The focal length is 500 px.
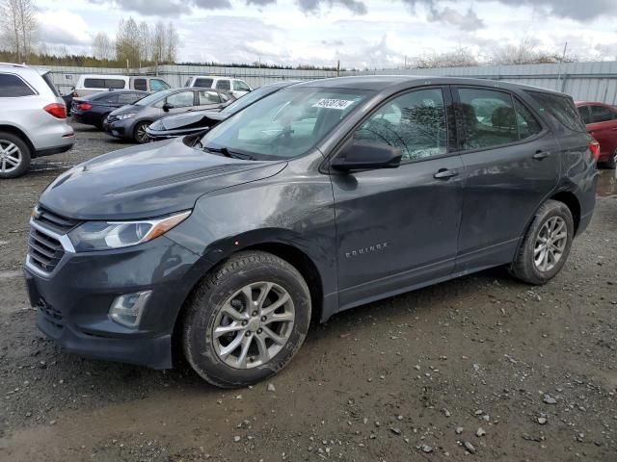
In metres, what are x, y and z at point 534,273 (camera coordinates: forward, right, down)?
(4.32, 1.95, 0.37)

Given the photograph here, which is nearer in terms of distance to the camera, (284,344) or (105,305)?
(105,305)

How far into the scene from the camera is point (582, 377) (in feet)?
10.2

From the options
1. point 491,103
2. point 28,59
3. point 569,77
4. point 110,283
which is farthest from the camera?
point 28,59

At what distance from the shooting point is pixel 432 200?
3371mm

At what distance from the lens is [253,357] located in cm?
291

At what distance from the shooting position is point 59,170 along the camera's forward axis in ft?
31.2

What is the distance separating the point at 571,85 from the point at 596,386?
1559 cm

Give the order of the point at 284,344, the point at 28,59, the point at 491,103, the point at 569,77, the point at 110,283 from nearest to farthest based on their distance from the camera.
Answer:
the point at 110,283
the point at 284,344
the point at 491,103
the point at 569,77
the point at 28,59

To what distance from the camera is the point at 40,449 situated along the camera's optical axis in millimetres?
2402

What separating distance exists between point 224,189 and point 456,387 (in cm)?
177

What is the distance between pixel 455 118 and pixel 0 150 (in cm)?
791

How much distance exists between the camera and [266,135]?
3434 mm

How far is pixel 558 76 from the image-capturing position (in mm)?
16297

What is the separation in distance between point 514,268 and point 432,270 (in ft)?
3.76

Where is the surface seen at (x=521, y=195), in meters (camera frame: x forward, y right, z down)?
(3.94, 1.67, -0.28)

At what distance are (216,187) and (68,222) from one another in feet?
2.54

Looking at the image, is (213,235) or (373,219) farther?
(373,219)

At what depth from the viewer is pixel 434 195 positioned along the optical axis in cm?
338

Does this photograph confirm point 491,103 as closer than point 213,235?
No

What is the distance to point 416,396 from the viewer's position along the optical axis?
286 cm

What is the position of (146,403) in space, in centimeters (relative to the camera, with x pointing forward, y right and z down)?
(276, -89, 95)

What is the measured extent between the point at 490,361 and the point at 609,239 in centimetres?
368
